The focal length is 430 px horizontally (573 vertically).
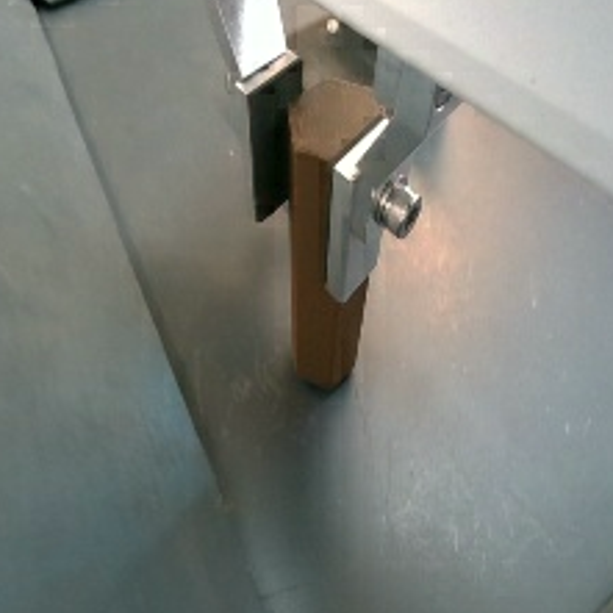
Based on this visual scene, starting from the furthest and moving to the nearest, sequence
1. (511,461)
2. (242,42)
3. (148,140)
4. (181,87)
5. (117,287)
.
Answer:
1. (181,87)
2. (148,140)
3. (117,287)
4. (511,461)
5. (242,42)

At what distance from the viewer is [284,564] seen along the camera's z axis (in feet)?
0.57

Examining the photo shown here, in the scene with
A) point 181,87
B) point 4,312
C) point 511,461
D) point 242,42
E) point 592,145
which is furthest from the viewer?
point 181,87

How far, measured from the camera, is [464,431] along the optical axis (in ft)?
0.65

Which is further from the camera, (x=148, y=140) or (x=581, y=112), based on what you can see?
(x=148, y=140)

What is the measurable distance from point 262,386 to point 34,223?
126 millimetres

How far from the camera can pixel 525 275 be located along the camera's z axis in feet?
0.77

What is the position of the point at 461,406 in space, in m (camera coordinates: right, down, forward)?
(0.072, 0.035, 0.202)

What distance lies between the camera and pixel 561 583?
16.8 cm

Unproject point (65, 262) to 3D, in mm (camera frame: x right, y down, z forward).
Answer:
(-115, -16, 201)

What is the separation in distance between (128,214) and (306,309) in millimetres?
155

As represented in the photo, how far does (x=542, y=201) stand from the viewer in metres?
0.26

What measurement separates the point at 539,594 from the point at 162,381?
0.17m

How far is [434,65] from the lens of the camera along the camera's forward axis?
76mm

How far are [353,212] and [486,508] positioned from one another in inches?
4.63

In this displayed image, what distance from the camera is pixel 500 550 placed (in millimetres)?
174

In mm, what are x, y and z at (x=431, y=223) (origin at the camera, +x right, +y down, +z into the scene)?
(72, -36, 255)

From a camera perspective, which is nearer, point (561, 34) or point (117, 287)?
point (561, 34)

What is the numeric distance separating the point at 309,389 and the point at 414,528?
65 mm

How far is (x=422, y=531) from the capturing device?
17.8cm

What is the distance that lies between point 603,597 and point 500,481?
1.75 inches

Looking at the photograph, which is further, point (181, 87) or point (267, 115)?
point (181, 87)

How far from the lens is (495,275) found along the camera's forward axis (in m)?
0.24
